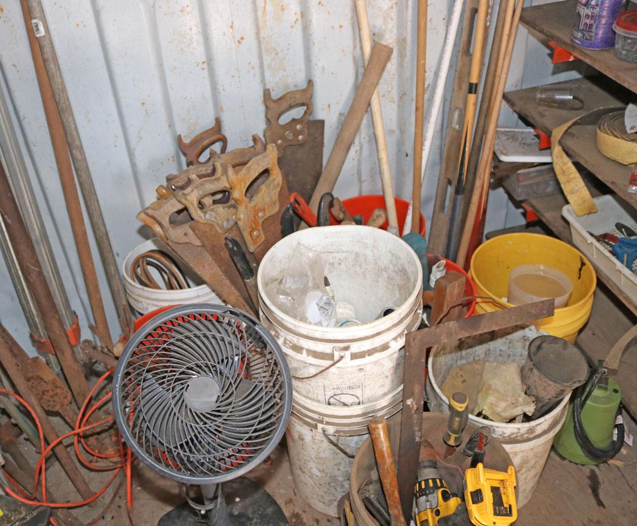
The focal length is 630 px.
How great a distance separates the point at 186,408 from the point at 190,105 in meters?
1.05

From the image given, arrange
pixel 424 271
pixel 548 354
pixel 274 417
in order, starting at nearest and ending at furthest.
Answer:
pixel 274 417, pixel 548 354, pixel 424 271

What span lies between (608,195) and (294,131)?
3.79ft

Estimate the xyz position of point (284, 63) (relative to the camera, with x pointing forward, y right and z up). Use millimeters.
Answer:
(2105, -114, 666)

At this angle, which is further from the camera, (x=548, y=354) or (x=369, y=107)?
(x=369, y=107)

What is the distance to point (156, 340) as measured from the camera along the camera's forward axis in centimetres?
163

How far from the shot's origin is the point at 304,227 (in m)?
2.18

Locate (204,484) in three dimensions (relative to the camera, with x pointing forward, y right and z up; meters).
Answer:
(1.58, -0.29, -0.56)

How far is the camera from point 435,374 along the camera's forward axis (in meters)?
2.02

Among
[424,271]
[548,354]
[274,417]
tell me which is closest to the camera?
[274,417]

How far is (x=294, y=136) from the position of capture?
2.20 meters

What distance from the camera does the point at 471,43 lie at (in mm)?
2191

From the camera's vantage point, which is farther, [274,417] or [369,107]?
[369,107]

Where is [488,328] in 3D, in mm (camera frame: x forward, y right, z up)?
(1568, 421, -162)

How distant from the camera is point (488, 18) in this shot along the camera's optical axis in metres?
2.10

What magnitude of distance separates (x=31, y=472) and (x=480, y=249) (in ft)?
5.76

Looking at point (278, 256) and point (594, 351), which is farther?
point (594, 351)

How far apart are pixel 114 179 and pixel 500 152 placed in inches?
54.7

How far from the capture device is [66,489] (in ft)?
7.25

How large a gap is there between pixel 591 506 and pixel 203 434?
1.36m

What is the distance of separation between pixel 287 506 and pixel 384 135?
1.33 metres

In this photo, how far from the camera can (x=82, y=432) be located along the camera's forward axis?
2.28 m

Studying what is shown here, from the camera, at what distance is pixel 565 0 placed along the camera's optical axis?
2254mm
